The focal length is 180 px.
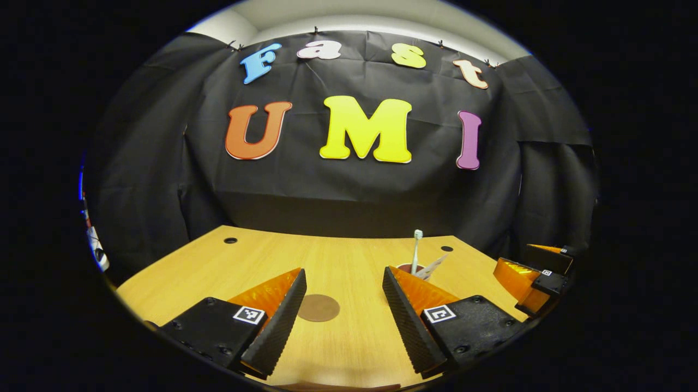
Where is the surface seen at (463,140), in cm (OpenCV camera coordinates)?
(51.2, -29.4, 58.7)

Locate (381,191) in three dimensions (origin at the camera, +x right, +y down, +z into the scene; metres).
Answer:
(0.136, -0.036, 0.644)

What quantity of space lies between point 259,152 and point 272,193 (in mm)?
191

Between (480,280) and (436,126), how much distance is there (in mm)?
659

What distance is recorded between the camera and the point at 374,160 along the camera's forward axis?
2.047 ft

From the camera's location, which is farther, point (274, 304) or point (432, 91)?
point (432, 91)

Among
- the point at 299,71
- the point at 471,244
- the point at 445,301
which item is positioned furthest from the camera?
the point at 471,244

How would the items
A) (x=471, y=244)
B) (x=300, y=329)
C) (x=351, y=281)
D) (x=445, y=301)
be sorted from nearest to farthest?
1. (x=445, y=301)
2. (x=300, y=329)
3. (x=351, y=281)
4. (x=471, y=244)

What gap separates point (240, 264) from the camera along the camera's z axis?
1.228 ft

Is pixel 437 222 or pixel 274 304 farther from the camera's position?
pixel 437 222

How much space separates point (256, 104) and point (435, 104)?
2.535 feet

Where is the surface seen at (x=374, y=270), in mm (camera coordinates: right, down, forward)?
(77, 214, 430)

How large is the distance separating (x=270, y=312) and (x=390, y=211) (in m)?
0.632

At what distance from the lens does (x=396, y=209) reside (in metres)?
0.665

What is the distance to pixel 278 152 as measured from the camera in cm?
60.4

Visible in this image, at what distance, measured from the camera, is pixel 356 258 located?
49.2cm

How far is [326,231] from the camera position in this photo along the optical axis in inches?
26.73

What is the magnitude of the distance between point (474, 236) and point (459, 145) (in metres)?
0.510

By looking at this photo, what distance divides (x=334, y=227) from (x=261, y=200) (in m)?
0.312

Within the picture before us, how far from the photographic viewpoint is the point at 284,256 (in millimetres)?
461

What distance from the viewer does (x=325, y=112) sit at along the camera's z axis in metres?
0.592

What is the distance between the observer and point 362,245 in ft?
1.947

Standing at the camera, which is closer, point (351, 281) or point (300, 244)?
point (351, 281)
